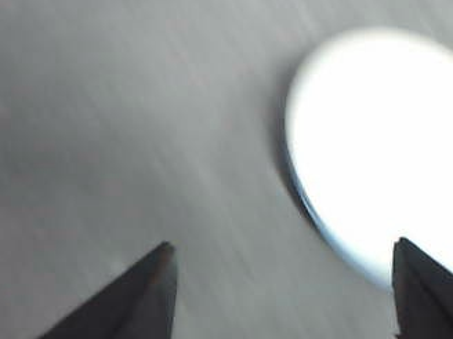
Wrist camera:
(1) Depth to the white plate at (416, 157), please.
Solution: Close to 49.4 cm.
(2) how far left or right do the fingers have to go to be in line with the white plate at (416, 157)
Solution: My estimate is 10.1 cm to the right.
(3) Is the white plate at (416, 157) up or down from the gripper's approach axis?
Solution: Move the gripper down.
